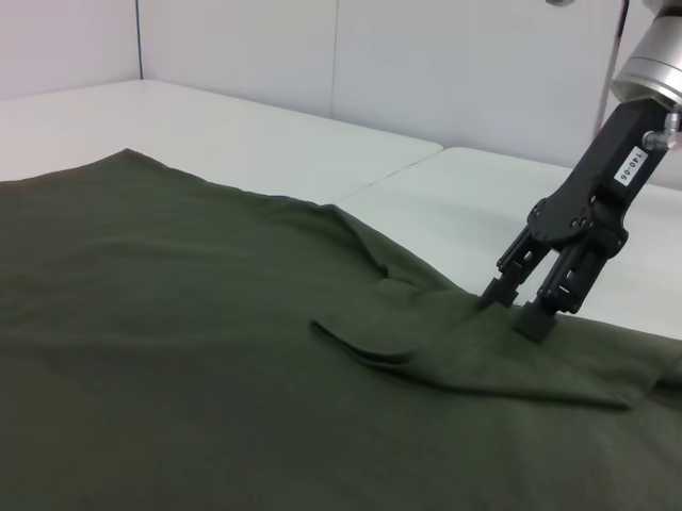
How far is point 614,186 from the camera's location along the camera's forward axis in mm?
402

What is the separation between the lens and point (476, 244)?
0.579 meters

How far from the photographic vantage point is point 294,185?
2.266ft

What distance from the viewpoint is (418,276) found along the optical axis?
501mm

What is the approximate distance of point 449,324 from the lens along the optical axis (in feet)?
1.461

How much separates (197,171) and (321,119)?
0.304 m

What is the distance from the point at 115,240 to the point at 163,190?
123 millimetres

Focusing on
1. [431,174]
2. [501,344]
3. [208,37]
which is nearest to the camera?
[501,344]

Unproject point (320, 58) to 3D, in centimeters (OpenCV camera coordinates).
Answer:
(-2.0, -29.4, 95.0)

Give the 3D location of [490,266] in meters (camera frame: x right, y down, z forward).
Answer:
(0.130, 0.006, 0.537)

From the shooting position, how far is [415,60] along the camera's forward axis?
87.9 cm

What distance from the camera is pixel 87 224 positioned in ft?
1.851

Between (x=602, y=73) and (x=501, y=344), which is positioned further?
(x=602, y=73)

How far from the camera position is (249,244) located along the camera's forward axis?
548 millimetres

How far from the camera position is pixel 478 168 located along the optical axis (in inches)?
30.94

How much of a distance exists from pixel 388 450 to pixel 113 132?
0.630 metres

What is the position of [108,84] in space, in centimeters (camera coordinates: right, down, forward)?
(-36.6, -28.4, 106.2)

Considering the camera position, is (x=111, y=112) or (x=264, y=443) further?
(x=111, y=112)

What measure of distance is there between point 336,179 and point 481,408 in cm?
39.9

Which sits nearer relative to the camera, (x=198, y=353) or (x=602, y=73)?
(x=198, y=353)

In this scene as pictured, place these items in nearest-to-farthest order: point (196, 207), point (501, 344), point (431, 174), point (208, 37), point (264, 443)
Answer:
point (264, 443), point (501, 344), point (196, 207), point (431, 174), point (208, 37)

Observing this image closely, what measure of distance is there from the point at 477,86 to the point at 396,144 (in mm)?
126

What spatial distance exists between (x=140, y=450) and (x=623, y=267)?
420 millimetres
